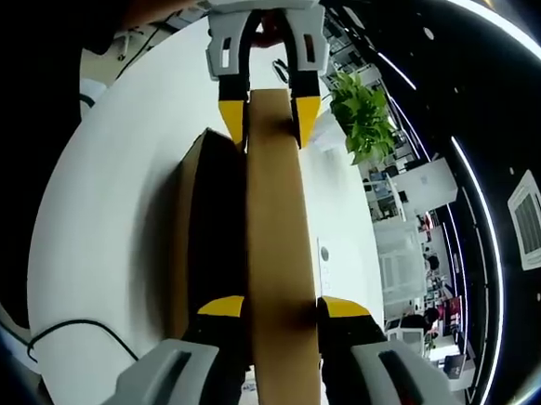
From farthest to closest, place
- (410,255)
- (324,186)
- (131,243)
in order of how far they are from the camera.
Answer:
(410,255) > (324,186) > (131,243)

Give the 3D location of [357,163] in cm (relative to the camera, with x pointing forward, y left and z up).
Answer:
(68.8, -33.2, 15.4)

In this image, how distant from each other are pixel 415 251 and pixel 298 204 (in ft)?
3.576

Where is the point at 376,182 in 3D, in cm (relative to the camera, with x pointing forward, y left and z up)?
(348.1, -211.4, 41.4)

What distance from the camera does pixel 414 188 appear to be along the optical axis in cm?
427.0

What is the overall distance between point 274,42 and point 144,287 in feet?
1.038

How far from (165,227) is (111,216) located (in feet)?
0.271

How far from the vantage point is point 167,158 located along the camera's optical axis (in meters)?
0.279

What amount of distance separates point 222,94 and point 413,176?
576.0 centimetres

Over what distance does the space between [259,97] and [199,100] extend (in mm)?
259

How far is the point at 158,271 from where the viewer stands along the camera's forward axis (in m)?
0.214

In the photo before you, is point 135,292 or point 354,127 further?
point 354,127

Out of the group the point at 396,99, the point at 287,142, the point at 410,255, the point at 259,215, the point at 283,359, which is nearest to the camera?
the point at 283,359

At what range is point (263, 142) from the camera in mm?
159

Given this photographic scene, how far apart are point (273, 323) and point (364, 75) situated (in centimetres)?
698.9

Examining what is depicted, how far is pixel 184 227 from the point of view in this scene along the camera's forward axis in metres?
0.185

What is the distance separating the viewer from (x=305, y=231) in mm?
126

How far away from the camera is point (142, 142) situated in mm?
252

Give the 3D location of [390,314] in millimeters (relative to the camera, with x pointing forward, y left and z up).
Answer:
(2159, -1797, -1663)

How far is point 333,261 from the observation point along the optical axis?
0.533 meters

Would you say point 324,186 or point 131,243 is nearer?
point 131,243

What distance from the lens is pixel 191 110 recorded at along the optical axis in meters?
0.344

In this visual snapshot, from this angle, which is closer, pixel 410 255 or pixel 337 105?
pixel 337 105
